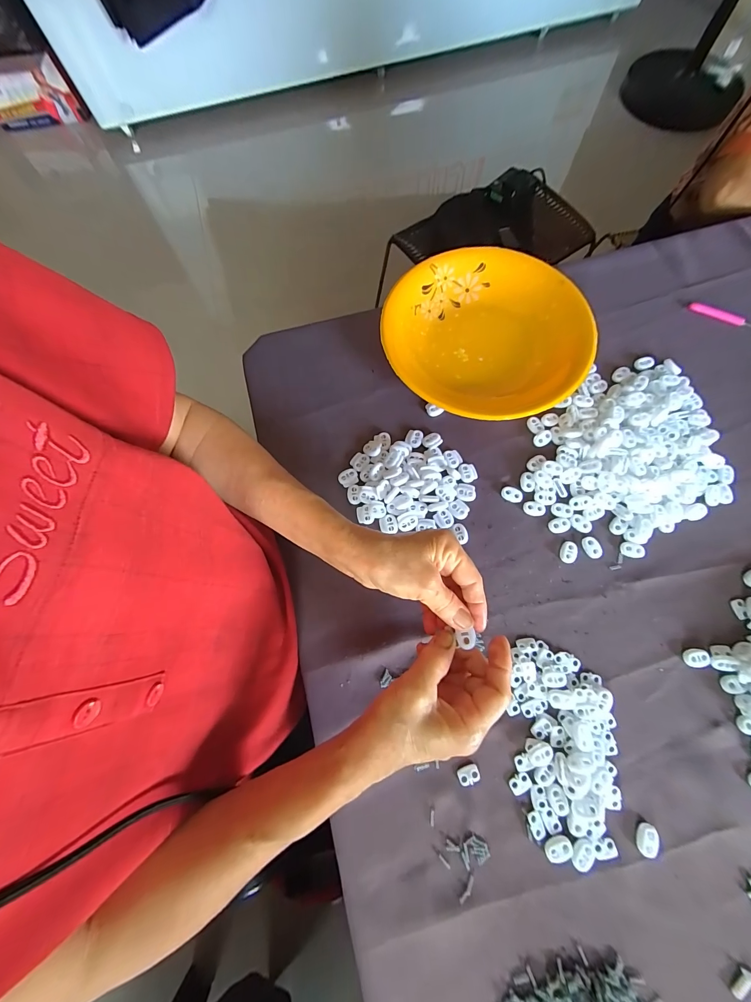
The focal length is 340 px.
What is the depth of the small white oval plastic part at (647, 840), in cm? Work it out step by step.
Opposite edges: (646, 821), (646, 858)
True size ~ 3.0 cm
Apparent size = 858 - 821 = 37 px
Depth = focal length * true size / apparent size = 340 * 3.0 / 37 = 27.6 cm
